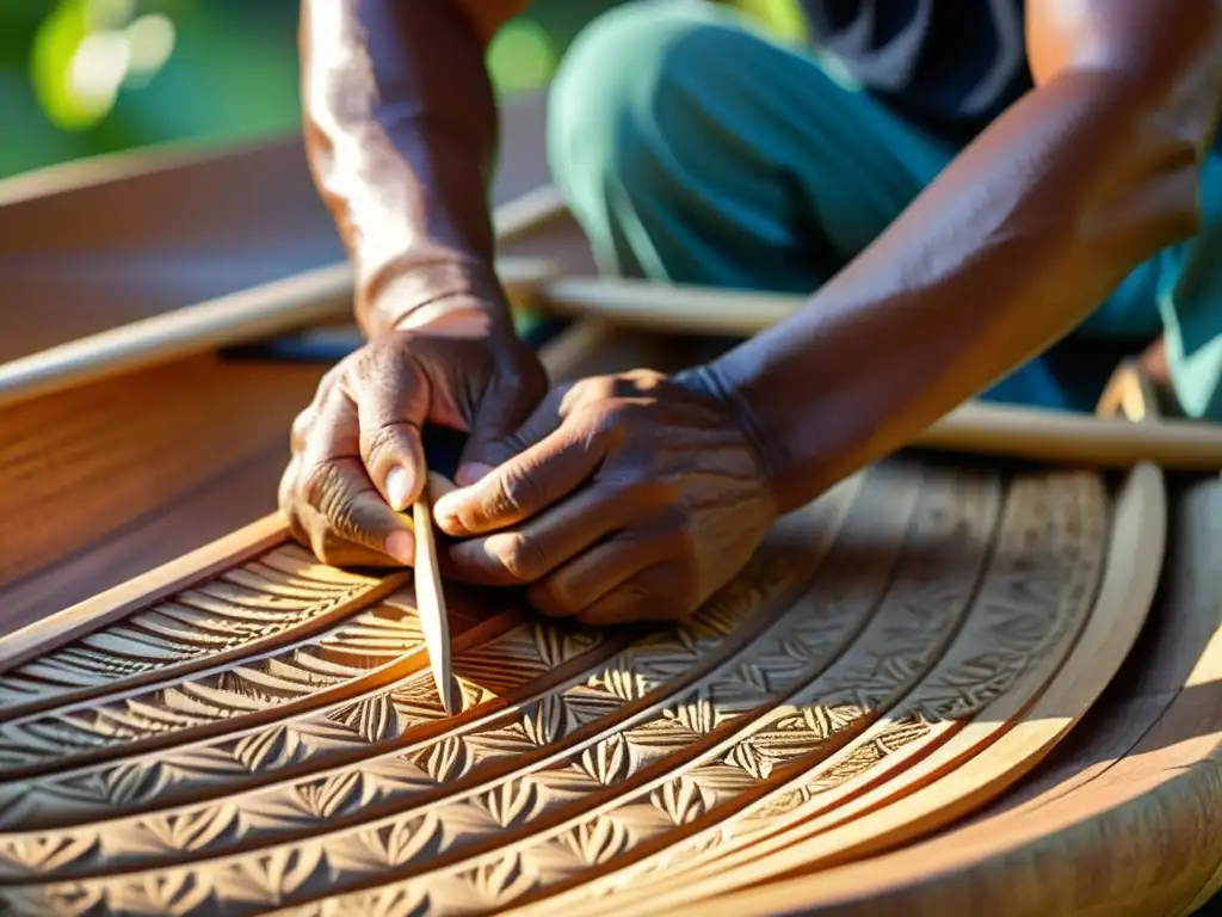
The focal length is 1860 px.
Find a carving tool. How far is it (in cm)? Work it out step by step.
Location: (429, 567)
Edges: (434, 425), (446, 712)
Span in the image = sqrt((446 - 434)^2 + (712 - 425)^2) = 287 px
Real span ≈ 15.0 cm
Distance = focal length * real span / span in the image = 1860 * 15.0 / 287 = 97.2 cm
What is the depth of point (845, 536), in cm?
116.9
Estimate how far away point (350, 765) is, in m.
0.89
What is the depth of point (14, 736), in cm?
88.2
